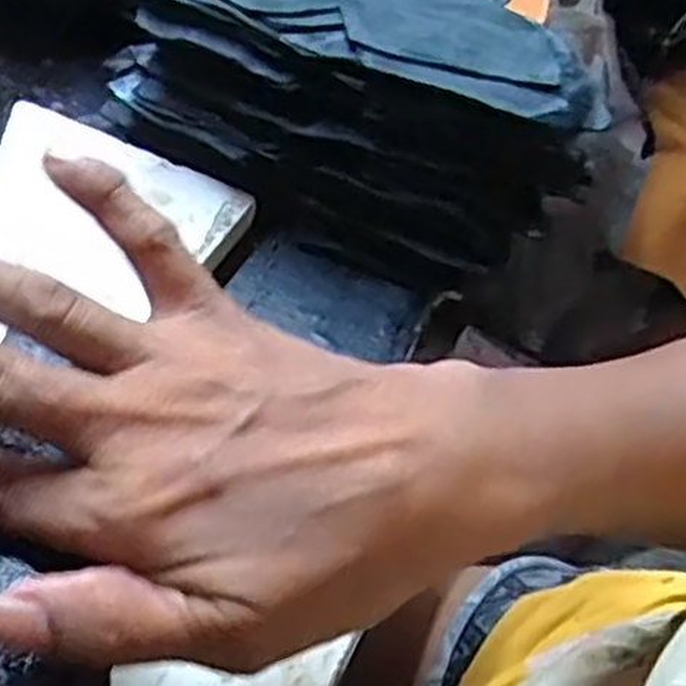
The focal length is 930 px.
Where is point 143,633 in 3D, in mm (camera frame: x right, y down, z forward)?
(-44, 64, 205)

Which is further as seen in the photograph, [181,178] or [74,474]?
[181,178]

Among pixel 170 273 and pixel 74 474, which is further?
pixel 170 273

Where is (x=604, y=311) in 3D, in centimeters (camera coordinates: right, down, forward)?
(38.3, -4.8, 143.3)

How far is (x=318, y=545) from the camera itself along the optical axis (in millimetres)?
219

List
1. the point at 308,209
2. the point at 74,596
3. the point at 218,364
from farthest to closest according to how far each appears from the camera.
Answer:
the point at 308,209 > the point at 218,364 > the point at 74,596

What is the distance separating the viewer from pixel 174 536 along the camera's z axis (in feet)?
0.699

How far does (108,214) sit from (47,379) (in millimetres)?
53

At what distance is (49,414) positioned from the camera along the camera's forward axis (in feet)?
0.712

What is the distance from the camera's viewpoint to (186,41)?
0.405m

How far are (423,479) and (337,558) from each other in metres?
0.028

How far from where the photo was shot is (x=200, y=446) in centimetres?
22.0

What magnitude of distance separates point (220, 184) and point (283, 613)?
275 millimetres

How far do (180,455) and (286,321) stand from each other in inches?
8.92

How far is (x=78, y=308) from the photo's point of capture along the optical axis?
0.225m

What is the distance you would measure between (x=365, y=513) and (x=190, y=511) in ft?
0.136

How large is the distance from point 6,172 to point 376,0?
0.201 meters

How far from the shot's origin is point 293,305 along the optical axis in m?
0.443

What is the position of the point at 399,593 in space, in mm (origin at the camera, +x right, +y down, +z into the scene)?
(13, 62, 237)

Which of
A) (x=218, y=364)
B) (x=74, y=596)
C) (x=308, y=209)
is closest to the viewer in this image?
(x=74, y=596)

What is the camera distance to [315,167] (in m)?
0.420

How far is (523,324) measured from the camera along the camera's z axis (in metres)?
1.393

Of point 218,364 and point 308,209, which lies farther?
point 308,209
